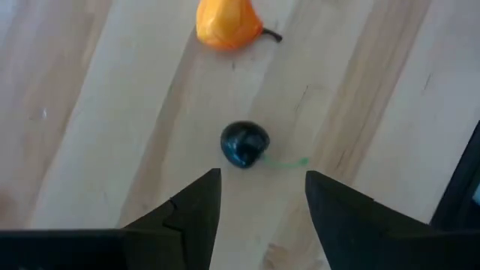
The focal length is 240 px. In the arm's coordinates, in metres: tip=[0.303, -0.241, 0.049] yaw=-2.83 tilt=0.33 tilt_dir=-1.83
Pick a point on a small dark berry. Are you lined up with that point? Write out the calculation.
Small dark berry: pixel (245, 144)
Spot straight below the gripper: (253, 169)
Error right in the image ≈ -0.005 m
Error up in the image ≈ 0.014 m
Image right, in the arm's axes = (cos(yaw), sin(yaw)) = (cos(-2.83), sin(-2.83)) = (-0.952, -0.307)
Image up, in the arm's axes = (-sin(yaw), cos(yaw)) = (0.307, -0.952)
Move = error right × image right + error up × image up = -0.005 × (-0.952, -0.307) + 0.014 × (0.307, -0.952) = (0.009, -0.012) m
Target = tip + move = (0.303, -0.241) + (0.009, -0.012) = (0.312, -0.253) m
Length of the move = √(0.009² + (-0.012)²) = 0.015 m
Lined up (within 0.02 m)? 0.015 < 0.02, so yes
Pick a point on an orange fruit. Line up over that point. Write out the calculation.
Orange fruit: pixel (227, 22)
Spot straight below the gripper: (253, 169)
Error right in the image ≈ -0.015 m
Error up in the image ≈ 0.073 m
Image right, in the arm's axes = (cos(yaw), sin(yaw)) = (cos(-2.83), sin(-2.83)) = (-0.952, -0.307)
Image up, in the arm's axes = (-sin(yaw), cos(yaw)) = (0.307, -0.952)
Move = error right × image right + error up × image up = -0.015 × (-0.952, -0.307) + 0.073 × (0.307, -0.952) = (0.037, -0.065) m
Target = tip + move = (0.303, -0.241) + (0.037, -0.065) = (0.340, -0.306) m
Length of the move = √(0.037² + (-0.065)²) = 0.075 m
Already lined up (within 0.02 m)? 0.075 ≥ 0.02, so no
